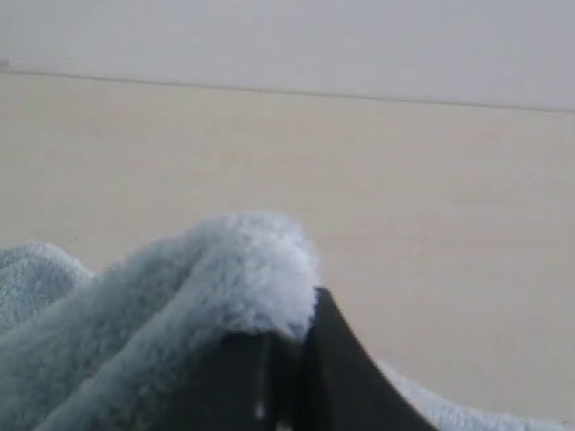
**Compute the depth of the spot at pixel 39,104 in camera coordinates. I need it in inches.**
20.6 inches

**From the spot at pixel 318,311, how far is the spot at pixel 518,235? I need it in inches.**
15.3 inches

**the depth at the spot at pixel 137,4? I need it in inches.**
19.2 inches

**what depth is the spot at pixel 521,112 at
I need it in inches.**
22.0 inches

